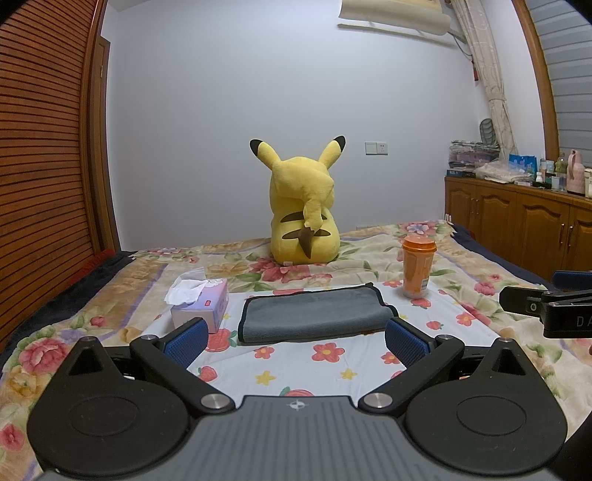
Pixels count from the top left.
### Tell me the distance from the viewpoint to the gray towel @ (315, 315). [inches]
approx. 21.1 in

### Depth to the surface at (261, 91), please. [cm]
approx. 161.7 cm

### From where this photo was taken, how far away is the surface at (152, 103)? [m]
approx. 1.537 m

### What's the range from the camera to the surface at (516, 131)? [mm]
approx. 1331 mm

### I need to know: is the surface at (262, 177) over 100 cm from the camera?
yes

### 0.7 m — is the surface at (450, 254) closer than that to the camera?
no

